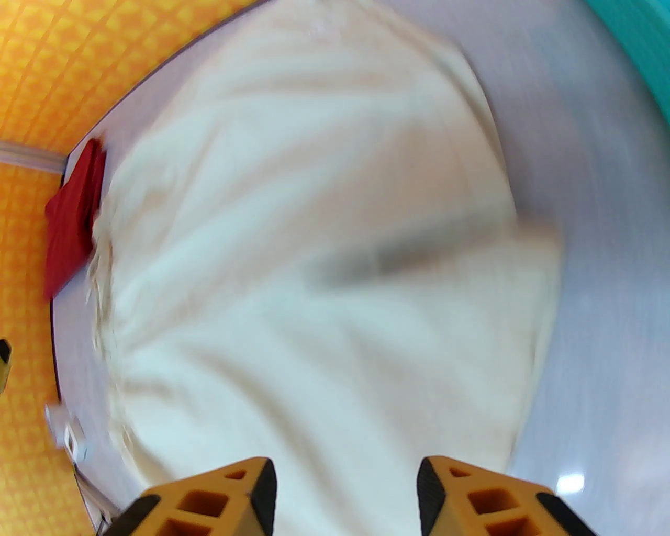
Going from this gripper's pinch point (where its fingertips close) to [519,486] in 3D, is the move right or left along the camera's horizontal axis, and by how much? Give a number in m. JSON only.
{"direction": "right", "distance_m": 0.041}

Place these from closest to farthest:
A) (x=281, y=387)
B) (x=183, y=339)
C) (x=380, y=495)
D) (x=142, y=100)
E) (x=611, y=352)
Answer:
1. (x=611, y=352)
2. (x=380, y=495)
3. (x=281, y=387)
4. (x=183, y=339)
5. (x=142, y=100)

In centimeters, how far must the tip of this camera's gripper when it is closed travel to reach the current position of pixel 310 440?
15.5

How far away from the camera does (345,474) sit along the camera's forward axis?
21.9cm

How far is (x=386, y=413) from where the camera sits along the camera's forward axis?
0.687ft

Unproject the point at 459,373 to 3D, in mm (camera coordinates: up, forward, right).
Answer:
(-50, 191, 71)

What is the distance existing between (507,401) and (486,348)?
3.5cm

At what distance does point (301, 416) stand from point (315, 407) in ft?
0.049

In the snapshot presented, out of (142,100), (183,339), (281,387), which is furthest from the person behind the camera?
(142,100)

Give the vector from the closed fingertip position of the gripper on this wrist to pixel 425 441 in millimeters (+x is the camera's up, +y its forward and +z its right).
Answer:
(-46, 107, 52)

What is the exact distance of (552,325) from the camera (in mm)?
168

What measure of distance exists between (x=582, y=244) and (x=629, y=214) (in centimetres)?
4.1

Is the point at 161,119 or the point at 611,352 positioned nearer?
the point at 611,352

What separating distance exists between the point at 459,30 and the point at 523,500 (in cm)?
27.9

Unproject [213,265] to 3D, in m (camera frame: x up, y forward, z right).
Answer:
(0.018, 0.281, -0.103)

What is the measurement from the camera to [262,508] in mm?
71

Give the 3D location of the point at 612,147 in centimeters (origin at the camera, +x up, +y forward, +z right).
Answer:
(8.6, 14.9, 17.0)

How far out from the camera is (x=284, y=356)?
245 mm

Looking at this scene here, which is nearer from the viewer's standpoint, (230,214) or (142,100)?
(230,214)

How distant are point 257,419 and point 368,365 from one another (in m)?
0.104

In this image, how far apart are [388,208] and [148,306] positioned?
0.859 feet

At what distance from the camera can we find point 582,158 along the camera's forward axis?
0.160m

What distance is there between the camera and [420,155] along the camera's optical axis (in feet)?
0.681

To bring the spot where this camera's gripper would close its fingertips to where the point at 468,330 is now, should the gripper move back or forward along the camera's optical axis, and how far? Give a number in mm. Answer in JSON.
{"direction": "forward", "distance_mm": 101}

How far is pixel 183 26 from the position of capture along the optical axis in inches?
12.75

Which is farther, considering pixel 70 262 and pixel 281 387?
pixel 70 262

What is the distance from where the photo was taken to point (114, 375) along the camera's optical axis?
36.1 centimetres
